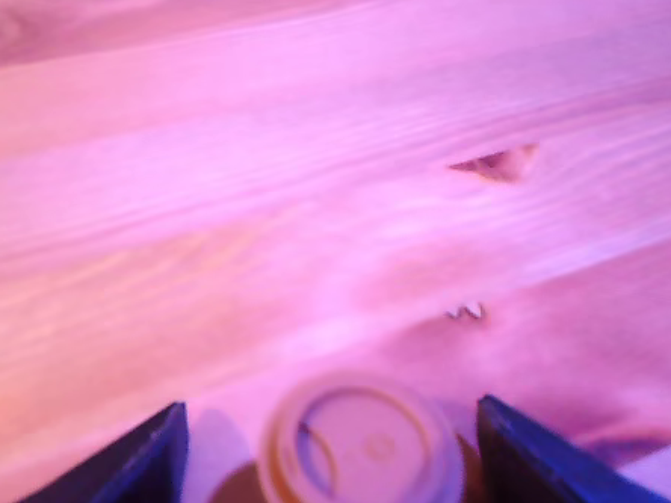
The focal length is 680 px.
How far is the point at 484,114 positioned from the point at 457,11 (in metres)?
0.062

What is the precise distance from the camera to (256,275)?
0.162 metres

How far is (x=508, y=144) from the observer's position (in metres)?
0.203

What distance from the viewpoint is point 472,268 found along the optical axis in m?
0.169

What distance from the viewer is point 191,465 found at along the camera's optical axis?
0.129 metres

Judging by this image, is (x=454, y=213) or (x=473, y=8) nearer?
(x=454, y=213)

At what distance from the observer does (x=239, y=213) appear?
0.177 metres

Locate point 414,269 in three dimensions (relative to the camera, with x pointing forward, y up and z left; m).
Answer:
(0.167, -0.004, -0.019)

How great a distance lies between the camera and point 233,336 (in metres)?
0.150

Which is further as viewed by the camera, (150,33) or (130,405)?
(150,33)

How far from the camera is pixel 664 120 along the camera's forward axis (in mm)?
215

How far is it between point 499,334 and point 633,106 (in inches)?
4.18

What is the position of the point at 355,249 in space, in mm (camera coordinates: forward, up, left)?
(170, 0, -5)

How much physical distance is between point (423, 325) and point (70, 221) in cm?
9.2

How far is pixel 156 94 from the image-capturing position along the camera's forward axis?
210 millimetres

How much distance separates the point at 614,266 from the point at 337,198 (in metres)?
0.071

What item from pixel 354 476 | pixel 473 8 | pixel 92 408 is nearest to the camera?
pixel 354 476

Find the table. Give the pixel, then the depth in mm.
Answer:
(268,175), 187 mm
